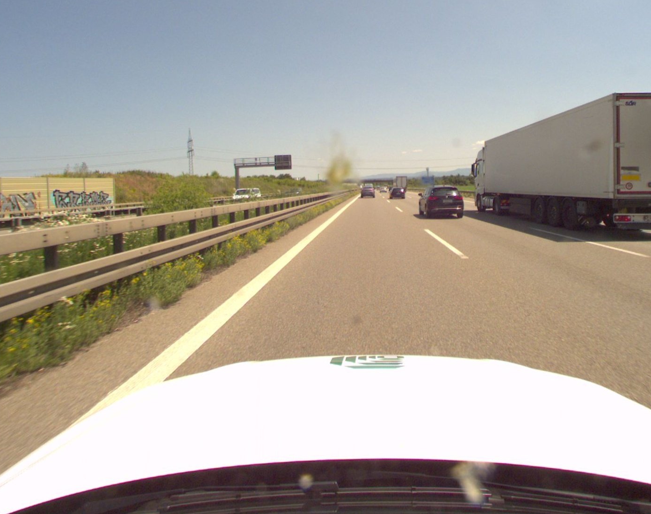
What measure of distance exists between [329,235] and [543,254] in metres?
7.09

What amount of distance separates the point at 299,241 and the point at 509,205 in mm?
12349

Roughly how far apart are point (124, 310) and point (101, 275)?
18.6 inches

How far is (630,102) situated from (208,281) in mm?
10949

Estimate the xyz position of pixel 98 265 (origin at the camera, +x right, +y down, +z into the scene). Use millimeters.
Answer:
(-2593, 66, 5559)

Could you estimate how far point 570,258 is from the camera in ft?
30.6

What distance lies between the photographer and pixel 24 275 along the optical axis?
5.17 m

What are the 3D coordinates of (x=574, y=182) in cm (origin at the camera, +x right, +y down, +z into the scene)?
(814, -238, 1402)

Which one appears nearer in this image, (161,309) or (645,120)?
(161,309)

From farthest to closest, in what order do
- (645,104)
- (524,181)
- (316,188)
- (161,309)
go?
(316,188), (524,181), (645,104), (161,309)

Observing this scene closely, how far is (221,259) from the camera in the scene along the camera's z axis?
29.3 feet

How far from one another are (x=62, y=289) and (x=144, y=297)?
1.35 meters

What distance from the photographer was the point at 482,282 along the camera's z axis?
24.1 feet

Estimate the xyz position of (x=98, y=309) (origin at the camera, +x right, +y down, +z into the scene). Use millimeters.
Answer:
(-2396, 517, 5215)

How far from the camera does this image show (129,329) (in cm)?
546

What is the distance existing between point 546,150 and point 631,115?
548 centimetres

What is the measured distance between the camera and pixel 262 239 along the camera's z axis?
11456 millimetres

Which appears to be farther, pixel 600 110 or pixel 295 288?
pixel 600 110

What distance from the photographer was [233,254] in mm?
9372

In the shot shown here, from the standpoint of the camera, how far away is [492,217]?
22.2 meters

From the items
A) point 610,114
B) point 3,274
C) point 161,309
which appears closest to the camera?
point 3,274

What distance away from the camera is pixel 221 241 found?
9.65 metres

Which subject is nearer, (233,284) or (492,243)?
(233,284)
